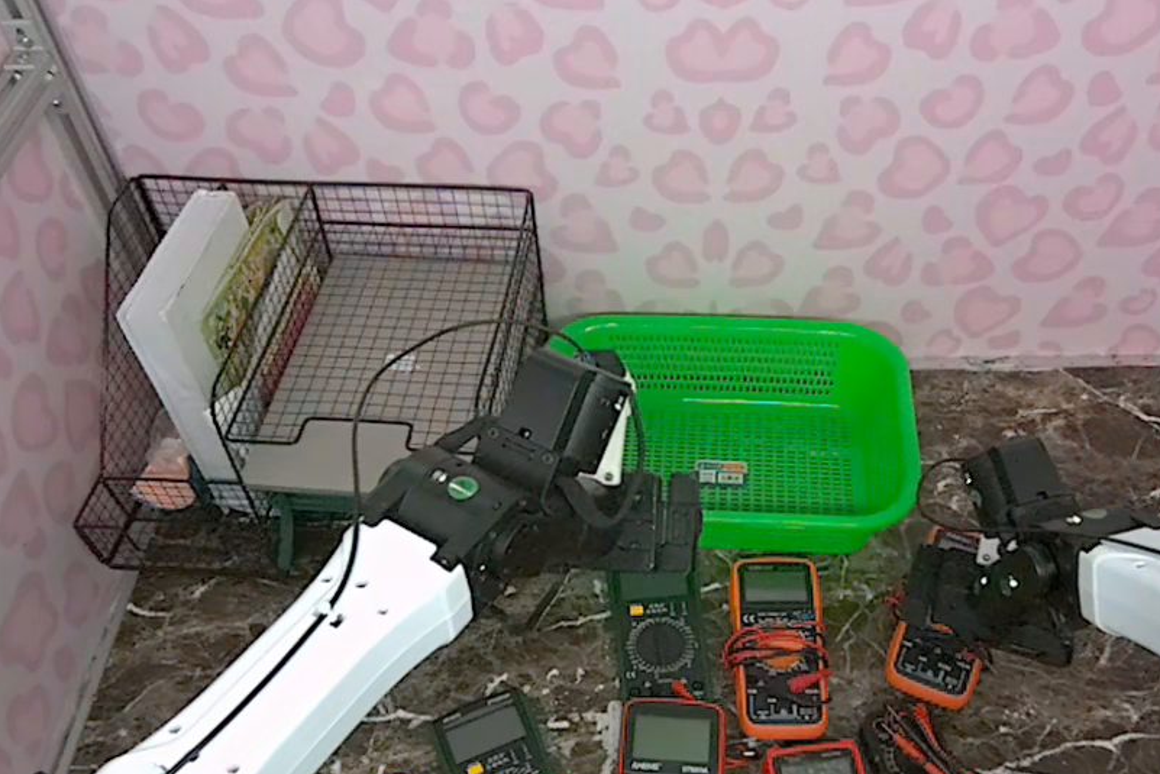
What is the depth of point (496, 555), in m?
0.55
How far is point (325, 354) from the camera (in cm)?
108.8
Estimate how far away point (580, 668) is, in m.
0.99
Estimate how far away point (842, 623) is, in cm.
102.4
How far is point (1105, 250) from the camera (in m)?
1.15
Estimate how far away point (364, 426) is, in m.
0.91
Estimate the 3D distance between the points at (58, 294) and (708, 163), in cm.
63.4
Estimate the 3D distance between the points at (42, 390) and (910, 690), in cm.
83.5
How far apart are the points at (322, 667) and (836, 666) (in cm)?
60.3
